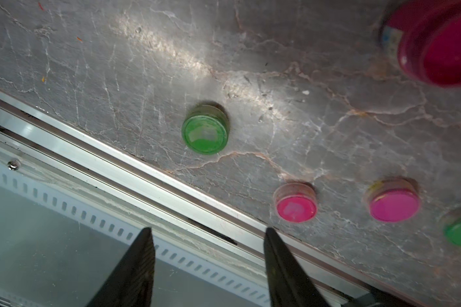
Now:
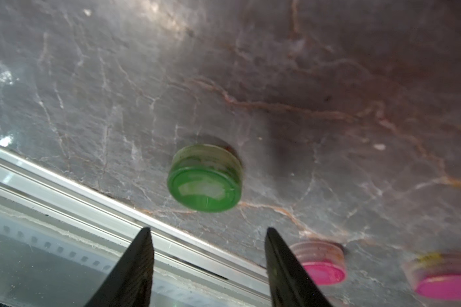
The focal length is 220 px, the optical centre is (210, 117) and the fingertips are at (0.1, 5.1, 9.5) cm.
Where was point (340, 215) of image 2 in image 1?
[300, 153]
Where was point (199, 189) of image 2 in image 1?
[201, 134]
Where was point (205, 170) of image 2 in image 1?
[204, 117]
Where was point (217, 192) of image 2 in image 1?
[213, 134]
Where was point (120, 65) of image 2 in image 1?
[153, 58]
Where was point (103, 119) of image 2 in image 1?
[142, 95]
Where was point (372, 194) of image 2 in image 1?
[315, 131]
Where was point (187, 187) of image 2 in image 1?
[193, 133]
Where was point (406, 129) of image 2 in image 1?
[315, 77]
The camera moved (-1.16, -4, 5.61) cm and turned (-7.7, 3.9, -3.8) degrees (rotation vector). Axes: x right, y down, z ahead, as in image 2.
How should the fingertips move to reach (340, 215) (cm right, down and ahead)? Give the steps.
Same point in image 1: (300, 153)
Lens distortion: small
Without the rotation = (300, 153) rotated by (7.7, -3.9, 3.8) degrees = (280, 128)
Parallax in y = 128 - 215 = -87 px
Pixels from centre = 128 - 117 = 11 px
Depth = (focal length * move down - pixels from centre * move ahead) / parallax = (220 * (-4) - 11 * 5.61) / (-87) = (-880 - 61.71) / (-87) = -941.71 / (-87) = 10.8 cm
Right of the camera: about 6.4 cm
Down from the camera: about 4.5 cm
From the fingertips = (right, down, depth) - fingertips = (6.4, 4.5, 10.8) - (0.1, 5.1, 9.5) = (6.3, -0.6, 1.3) cm
Between the fingers? no
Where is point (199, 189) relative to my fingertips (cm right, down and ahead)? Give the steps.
Same point in image 1: (201, 134)
Lens distortion: small
Without the rotation = (201, 134) rotated by (7.7, -3.9, 3.8) degrees = (186, 103)
Parallax in y = 103 - 189 = -86 px
Pixels from centre = 103 - 117 = -14 px
Depth = (focal length * move down - pixels from centre * move ahead) / parallax = (220 * (-4) - (-14) * 5.61) / (-86) = (-880 - (-78.54)) / (-86) = -801.46 / (-86) = 9.3 cm
Right of the camera: about -0.5 cm
Down from the camera: about 2.8 cm
From the fingertips = (right, down, depth) - fingertips = (-0.5, 2.8, 9.3) - (0.1, 5.1, 9.5) = (-0.6, -2.3, -0.2) cm
Between the fingers? no
